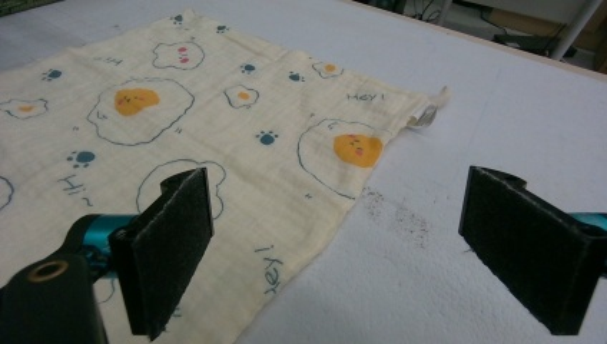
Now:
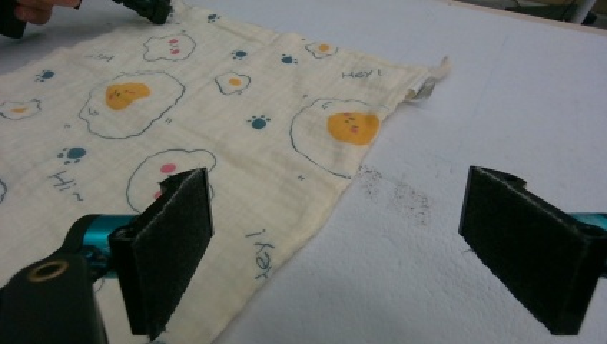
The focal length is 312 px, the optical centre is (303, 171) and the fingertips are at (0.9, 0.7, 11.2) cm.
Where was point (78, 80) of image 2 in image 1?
[86, 83]
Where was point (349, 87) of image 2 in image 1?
[353, 109]
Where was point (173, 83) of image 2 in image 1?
[183, 93]
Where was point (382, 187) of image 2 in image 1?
[384, 209]
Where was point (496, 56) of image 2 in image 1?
[490, 89]
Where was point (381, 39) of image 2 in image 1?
[384, 64]
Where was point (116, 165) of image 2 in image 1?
[126, 172]
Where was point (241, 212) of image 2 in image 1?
[250, 227]
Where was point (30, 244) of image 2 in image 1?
[39, 247]
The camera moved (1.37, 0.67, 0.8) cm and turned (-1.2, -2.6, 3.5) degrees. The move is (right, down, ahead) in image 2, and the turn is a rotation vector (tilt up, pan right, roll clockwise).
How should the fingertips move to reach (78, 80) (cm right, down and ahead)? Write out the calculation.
In image 1: (86, 83)
Lens distortion: small
Without the rotation = (86, 83) rotated by (1.2, 2.6, -3.5) degrees = (100, 91)
Shift in x = 100 - 78 = 22 px
Pixels from centre = 100 - 303 = -203 px
Depth = (focal length · move right - pixels from centre · move ahead) / shift = (312 · 1.37 - (-203) · 0.8) / 22 = (427.44 - (-162.4)) / 22 = 589.84 / 22 = 26.8 cm
Right of the camera ≈ -19.5 cm
Down from the camera ≈ -7.9 cm
Offset = (right, down, depth) - fingertips = (-19.5, -7.9, 26.8) - (0.9, 0.7, 11.2) = (-20.4, -8.6, 15.6) cm
Between the fingers? no
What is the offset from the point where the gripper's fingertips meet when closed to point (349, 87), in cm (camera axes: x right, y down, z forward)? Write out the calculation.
In image 1: (353, 109)
Lens distortion: small
Without the rotation = (353, 109) rotated by (1.2, 2.6, -3.5) degrees = (364, 98)
Shift in x = 364 - 349 = 15 px
Pixels from centre = 364 - 303 = 61 px
Depth = (focal length · move right - pixels from centre · move ahead) / shift = (312 · 1.37 - 61 · 0.8) / 15 = (427.44 - 48.8) / 15 = 378.64 / 15 = 25.2 cm
Right of the camera = (x - centre x) · depth / focal length = (349 - 303) · 25.2 / 312 = 3.7 cm
Down from the camera = (y - centre y) · depth / focal length = (87 - 171) · 25.2 / 312 = -6.8 cm
Offset = (right, down, depth) - fingertips = (3.7, -6.8, 25.2) - (0.9, 0.7, 11.2) = (2.8, -7.5, 14.0) cm
Between the fingers? no
